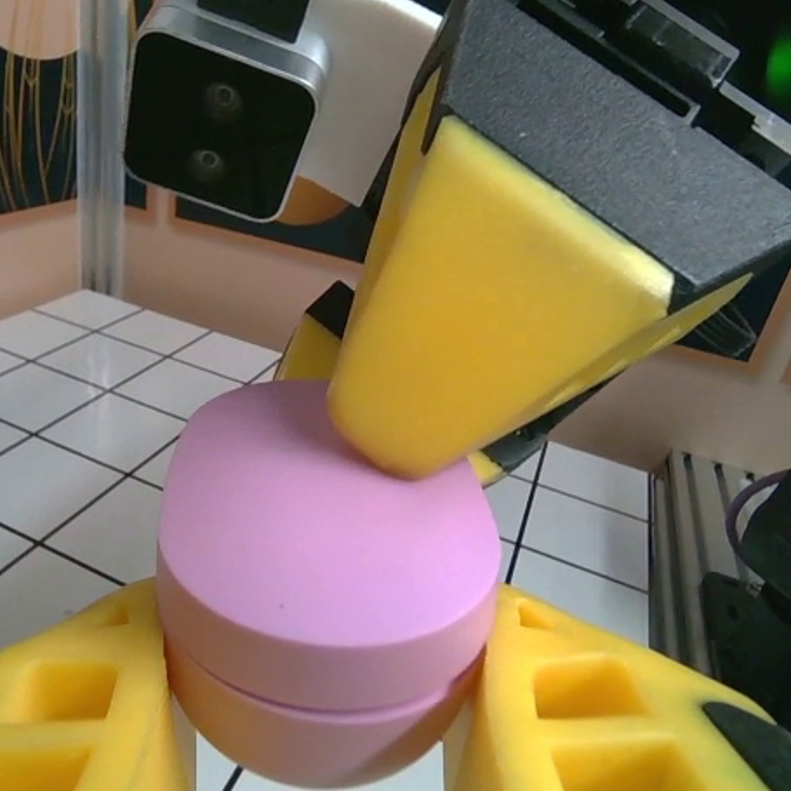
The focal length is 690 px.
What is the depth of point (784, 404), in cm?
66.4
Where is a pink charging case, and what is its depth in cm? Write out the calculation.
Position in the image: (329, 583)
Endpoints: (157, 574), (493, 595)
Apparent span = √((493 - 157)² + (595 - 574)²) = 337 px
Real span ≈ 3.4 cm
Distance from the camera = focal length · real span / apparent span = 690 · 3.4 / 337 = 7.0 cm
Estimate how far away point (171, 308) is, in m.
0.92
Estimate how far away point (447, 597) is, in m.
0.07
